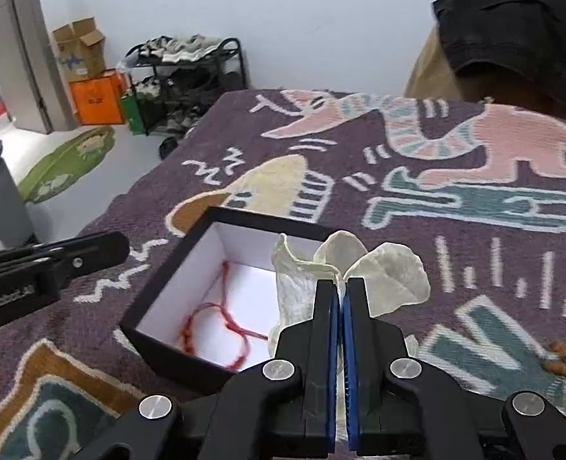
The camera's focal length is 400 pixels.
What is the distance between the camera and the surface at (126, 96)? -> 82.2 in
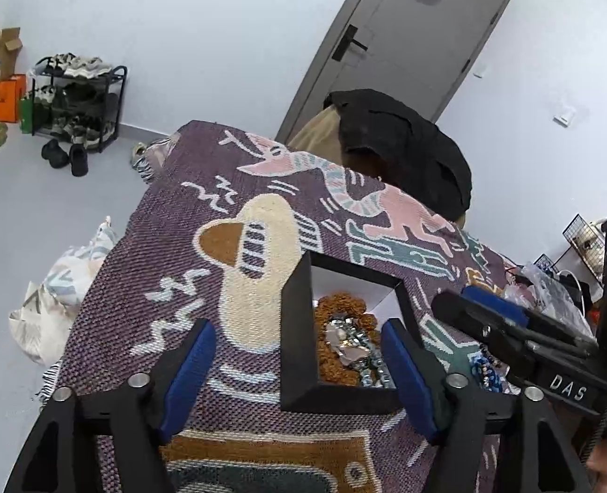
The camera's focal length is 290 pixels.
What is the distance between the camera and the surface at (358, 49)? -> 51.9 in
